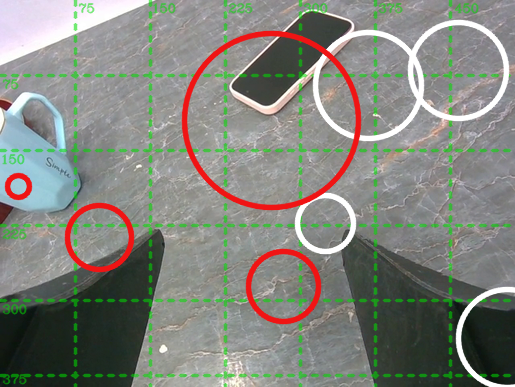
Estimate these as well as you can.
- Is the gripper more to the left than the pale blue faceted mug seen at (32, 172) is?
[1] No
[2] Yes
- 1
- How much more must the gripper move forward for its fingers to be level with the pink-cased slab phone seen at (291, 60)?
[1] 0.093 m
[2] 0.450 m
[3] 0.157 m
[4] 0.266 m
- 4
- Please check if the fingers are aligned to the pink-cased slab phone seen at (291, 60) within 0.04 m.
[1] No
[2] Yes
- 1
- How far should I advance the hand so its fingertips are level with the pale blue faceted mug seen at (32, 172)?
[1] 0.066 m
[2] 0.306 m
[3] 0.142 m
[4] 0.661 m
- 3
